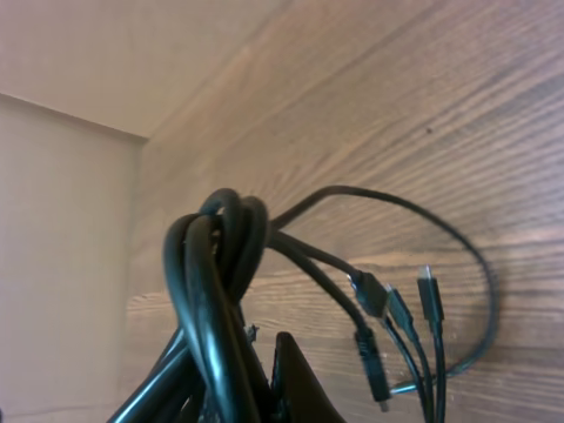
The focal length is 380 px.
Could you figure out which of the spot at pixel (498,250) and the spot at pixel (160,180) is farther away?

the spot at pixel (160,180)

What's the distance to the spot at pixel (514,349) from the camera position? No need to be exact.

about 250 mm

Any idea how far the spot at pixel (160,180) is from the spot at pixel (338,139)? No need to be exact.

about 523 mm

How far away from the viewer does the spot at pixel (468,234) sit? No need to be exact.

about 285 mm

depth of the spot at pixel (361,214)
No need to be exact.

about 367 mm

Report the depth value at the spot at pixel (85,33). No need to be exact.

about 599 mm

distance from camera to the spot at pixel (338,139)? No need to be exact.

about 407 mm

